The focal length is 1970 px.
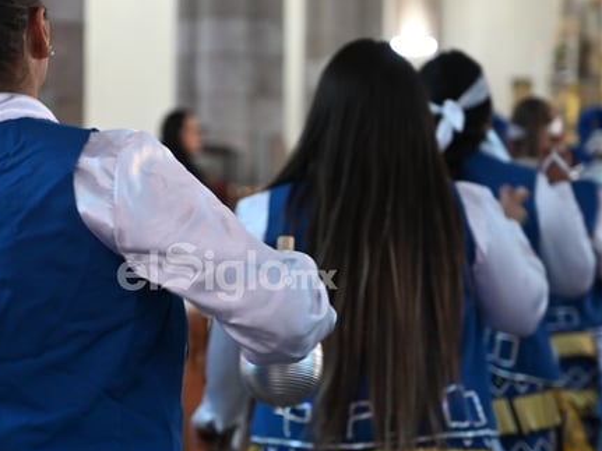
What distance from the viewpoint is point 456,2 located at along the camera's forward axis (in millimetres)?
32051

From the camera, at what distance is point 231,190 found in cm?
1434

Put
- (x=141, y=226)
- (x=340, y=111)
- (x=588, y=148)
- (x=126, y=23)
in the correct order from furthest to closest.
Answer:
(x=126, y=23), (x=588, y=148), (x=340, y=111), (x=141, y=226)

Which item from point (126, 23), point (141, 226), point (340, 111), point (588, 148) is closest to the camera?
point (141, 226)

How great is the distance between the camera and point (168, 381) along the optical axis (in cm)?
275

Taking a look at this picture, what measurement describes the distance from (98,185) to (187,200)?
0.12 m

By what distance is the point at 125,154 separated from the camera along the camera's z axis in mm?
2630

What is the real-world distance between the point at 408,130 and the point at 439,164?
0.35 ft

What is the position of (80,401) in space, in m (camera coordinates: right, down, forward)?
(-0.30, 0.24, 2.63)

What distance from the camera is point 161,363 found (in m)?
2.74

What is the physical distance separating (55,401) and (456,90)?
9.68 ft

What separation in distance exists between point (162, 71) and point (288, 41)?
2246 mm

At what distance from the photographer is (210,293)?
103 inches

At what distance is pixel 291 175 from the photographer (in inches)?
173

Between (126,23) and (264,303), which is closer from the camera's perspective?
(264,303)

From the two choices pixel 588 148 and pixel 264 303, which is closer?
pixel 264 303

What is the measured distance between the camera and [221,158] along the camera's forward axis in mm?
16777

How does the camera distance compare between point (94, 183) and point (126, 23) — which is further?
point (126, 23)

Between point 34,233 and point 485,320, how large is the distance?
6.83 ft

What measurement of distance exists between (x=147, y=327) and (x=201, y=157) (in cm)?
1365

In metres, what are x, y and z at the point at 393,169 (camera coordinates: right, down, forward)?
(0.20, -0.12, 4.28)

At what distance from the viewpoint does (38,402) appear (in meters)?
2.63

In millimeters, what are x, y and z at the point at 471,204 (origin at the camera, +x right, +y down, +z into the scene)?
(382, -47, 4434)
